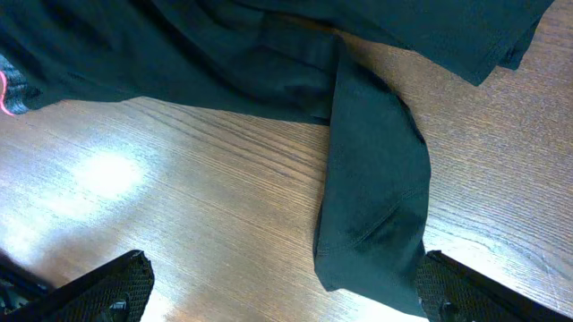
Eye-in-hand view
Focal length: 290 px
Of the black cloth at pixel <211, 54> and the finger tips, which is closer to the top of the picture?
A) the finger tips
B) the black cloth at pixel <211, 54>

B)

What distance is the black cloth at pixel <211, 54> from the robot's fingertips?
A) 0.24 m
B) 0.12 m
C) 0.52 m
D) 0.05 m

A)

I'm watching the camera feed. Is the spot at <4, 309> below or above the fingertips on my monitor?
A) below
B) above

A)

